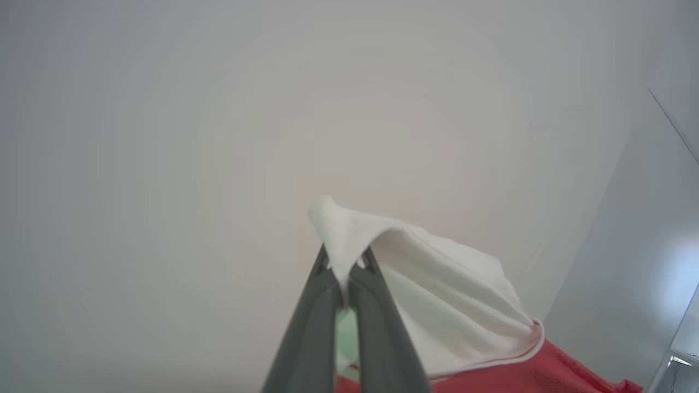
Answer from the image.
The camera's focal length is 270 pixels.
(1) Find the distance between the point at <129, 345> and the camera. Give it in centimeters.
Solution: 23.4 centimeters.
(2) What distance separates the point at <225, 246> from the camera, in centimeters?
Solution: 25.5 centimeters.
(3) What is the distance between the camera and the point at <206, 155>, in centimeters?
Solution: 24.1 centimeters.
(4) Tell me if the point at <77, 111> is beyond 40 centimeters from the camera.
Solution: Nope.
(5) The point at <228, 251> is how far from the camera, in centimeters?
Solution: 25.6 centimeters.
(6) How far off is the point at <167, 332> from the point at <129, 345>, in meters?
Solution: 0.033 meters.
